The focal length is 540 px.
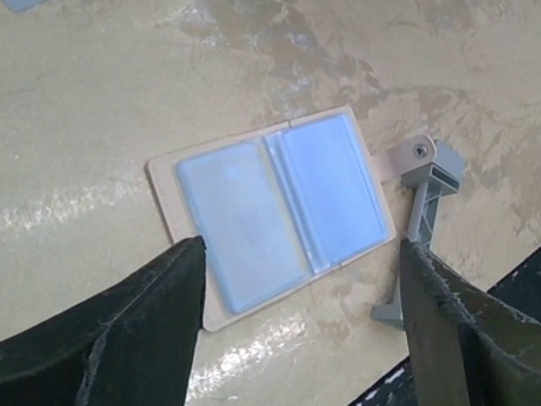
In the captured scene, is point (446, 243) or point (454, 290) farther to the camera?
point (446, 243)

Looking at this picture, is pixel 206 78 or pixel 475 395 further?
pixel 206 78

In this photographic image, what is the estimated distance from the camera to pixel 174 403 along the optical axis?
0.117 m

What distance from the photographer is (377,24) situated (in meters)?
0.420

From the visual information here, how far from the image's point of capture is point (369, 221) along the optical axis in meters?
0.374

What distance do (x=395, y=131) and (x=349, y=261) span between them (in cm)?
11.3

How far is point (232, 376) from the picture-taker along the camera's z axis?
32.1 cm

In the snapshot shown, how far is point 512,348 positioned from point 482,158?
0.420m

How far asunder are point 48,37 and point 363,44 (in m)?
0.225

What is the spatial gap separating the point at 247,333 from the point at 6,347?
255 mm

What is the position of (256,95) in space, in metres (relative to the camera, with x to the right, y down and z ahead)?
(-0.009, -0.071, 0.356)

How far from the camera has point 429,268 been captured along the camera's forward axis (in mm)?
112

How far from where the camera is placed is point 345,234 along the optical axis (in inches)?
14.32

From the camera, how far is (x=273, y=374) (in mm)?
334

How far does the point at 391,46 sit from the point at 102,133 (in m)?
0.241

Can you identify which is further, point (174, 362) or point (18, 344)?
point (174, 362)

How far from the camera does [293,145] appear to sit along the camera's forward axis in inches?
14.04

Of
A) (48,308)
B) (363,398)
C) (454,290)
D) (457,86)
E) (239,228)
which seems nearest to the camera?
(454,290)

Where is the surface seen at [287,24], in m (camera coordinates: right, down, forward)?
(0.012, -0.128, 0.377)

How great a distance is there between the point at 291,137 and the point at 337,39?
97 mm

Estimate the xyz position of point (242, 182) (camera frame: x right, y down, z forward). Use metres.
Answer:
(-0.017, -0.013, 0.333)

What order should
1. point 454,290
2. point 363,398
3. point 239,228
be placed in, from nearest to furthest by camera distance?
point 454,290 < point 239,228 < point 363,398

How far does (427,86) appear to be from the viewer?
43.7 cm
